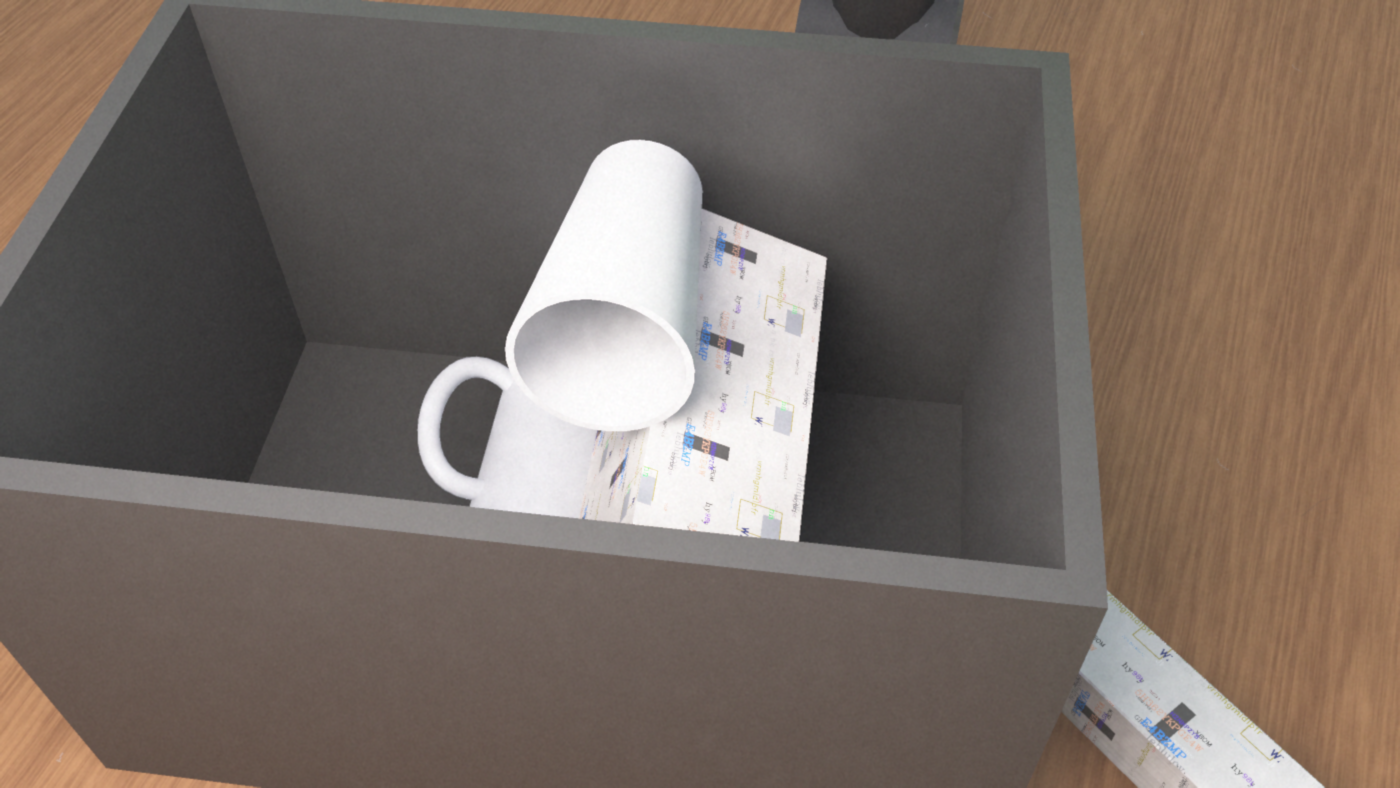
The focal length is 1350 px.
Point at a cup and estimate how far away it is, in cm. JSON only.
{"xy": [631, 265], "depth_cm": 49.1}
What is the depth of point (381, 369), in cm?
72.7
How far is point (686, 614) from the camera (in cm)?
41.8
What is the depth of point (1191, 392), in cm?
71.8
